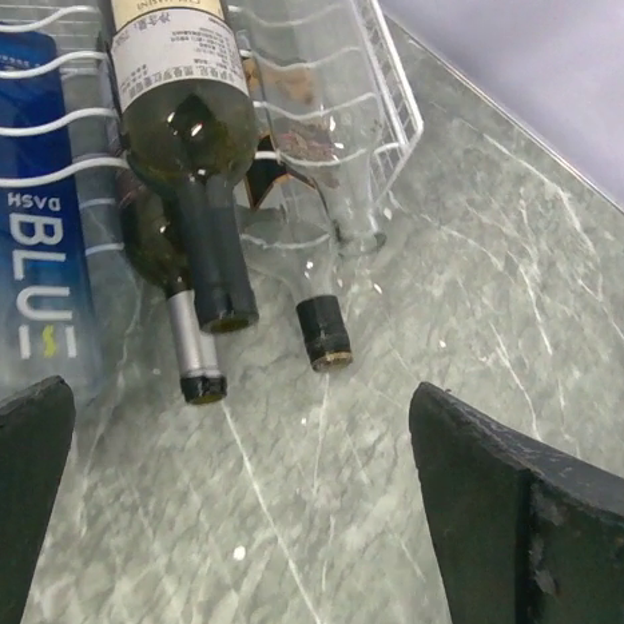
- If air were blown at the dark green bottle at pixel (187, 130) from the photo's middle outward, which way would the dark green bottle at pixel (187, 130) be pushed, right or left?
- Left
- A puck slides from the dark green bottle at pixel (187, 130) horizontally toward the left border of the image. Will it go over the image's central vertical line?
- No
